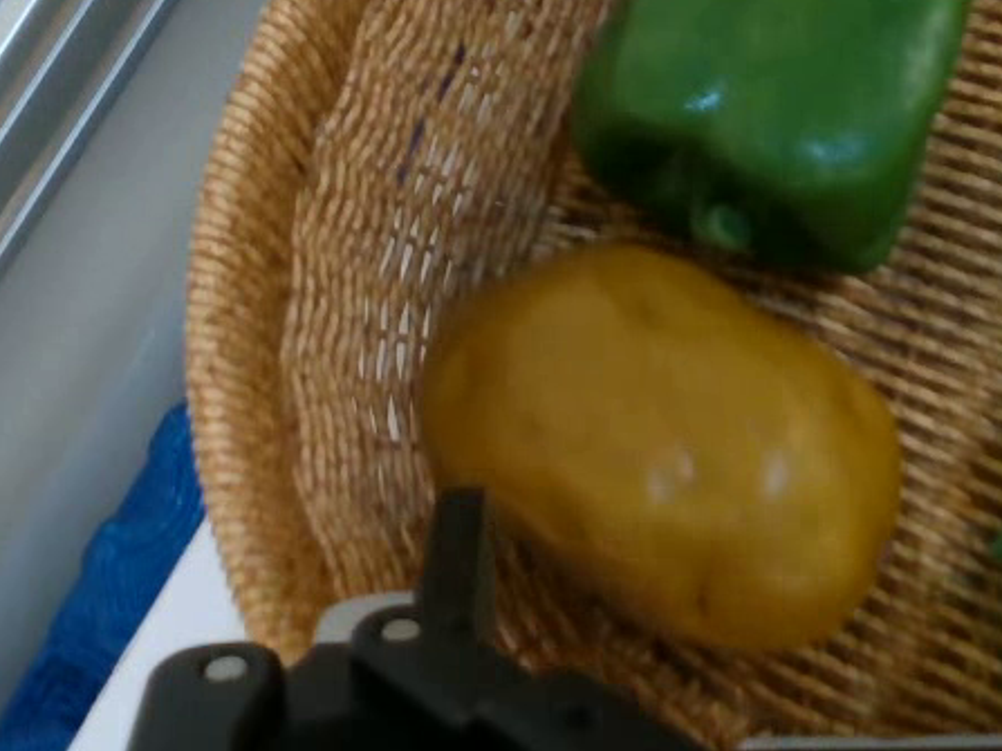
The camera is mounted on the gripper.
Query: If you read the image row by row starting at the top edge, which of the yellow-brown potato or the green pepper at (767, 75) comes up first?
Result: the green pepper
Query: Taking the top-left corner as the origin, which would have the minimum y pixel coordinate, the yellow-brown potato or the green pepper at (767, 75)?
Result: the green pepper
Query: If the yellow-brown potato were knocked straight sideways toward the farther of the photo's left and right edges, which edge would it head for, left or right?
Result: left
